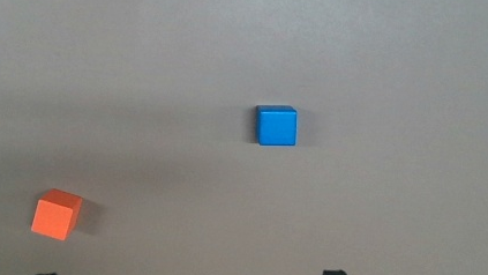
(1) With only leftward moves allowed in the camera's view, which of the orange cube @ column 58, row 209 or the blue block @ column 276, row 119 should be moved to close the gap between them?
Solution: the blue block
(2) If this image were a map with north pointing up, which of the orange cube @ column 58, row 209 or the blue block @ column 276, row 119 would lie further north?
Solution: the blue block
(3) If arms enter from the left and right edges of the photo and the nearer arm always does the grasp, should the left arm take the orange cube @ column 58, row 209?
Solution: yes
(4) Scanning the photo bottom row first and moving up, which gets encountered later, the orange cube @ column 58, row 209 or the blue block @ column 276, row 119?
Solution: the blue block
